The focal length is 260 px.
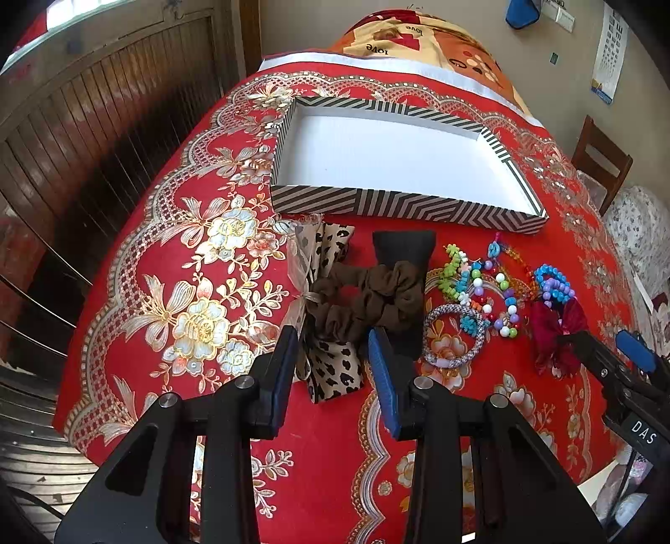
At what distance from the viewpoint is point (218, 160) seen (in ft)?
0.955

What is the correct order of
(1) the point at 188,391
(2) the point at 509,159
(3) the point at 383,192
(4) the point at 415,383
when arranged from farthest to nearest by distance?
1. (2) the point at 509,159
2. (3) the point at 383,192
3. (1) the point at 188,391
4. (4) the point at 415,383

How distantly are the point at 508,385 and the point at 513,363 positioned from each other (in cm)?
2.1

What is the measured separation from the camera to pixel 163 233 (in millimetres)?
230

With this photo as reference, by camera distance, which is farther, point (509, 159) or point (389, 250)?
point (509, 159)

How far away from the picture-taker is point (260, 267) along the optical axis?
0.710 ft

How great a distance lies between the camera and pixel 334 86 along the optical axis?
387 millimetres

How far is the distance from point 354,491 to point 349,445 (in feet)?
0.123

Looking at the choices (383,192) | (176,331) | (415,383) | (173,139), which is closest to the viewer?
(415,383)

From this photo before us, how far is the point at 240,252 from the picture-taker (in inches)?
8.77

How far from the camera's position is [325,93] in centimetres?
38.6

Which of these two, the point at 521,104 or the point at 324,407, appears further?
the point at 521,104

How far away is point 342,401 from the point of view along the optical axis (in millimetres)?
167

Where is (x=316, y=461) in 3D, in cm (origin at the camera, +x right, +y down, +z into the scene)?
(-1.0, 12.9, 14.4)

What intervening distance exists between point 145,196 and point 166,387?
23.9cm

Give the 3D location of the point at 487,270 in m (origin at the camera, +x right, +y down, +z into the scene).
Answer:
(0.157, -0.004, 0.226)

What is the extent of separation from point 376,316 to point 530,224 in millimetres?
243

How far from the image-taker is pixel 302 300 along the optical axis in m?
0.174

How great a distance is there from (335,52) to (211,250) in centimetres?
51.1

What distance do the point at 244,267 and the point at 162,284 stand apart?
3.28 inches

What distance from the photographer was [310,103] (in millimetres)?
332

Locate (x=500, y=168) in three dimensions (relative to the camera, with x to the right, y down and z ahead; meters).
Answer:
(0.261, -0.164, 0.314)

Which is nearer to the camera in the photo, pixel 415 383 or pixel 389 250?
pixel 415 383
